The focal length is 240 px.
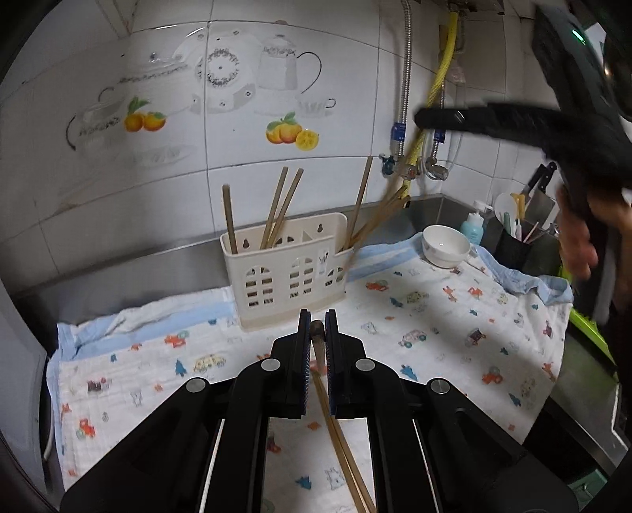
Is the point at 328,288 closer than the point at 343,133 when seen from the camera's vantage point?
Yes

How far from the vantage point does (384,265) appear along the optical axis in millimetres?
532

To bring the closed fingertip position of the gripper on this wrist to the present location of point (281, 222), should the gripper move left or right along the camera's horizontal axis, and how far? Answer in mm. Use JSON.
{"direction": "left", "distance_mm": 51}

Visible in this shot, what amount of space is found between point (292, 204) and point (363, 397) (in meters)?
0.414

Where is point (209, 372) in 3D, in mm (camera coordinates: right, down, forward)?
(-150, 162, 284)

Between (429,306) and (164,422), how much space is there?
0.457 metres

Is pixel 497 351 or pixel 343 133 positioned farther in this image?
pixel 343 133

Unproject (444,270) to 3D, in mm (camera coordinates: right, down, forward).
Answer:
(302, 35, 526)

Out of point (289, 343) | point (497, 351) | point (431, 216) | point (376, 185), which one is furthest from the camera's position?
point (431, 216)

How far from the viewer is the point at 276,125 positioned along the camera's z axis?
14.03 inches

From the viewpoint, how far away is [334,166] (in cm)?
45.4

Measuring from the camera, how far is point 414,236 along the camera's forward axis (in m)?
0.653

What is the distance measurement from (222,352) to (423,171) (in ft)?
1.988

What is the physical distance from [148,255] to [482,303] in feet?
2.076

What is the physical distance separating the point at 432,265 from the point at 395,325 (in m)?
0.235

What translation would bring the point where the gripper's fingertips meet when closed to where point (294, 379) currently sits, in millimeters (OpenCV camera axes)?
(-8, 6, -58)

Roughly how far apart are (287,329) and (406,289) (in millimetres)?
249

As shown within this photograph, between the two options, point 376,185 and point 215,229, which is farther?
point 376,185

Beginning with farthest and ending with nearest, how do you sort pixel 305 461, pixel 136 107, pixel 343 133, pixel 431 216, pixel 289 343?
1. pixel 431 216
2. pixel 343 133
3. pixel 136 107
4. pixel 305 461
5. pixel 289 343

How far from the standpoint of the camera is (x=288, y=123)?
36.5 centimetres

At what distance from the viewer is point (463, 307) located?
1.368 feet

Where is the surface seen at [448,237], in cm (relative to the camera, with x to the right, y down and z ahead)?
(33.5, -4.6, 56.5)

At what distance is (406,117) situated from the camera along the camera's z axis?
1.406 feet

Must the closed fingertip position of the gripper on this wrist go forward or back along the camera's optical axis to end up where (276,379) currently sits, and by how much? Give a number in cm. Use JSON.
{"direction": "back", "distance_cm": 5.8}

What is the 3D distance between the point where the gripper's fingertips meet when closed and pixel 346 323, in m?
0.267

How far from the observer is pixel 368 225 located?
1.175 ft

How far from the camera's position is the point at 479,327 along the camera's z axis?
36.9 cm
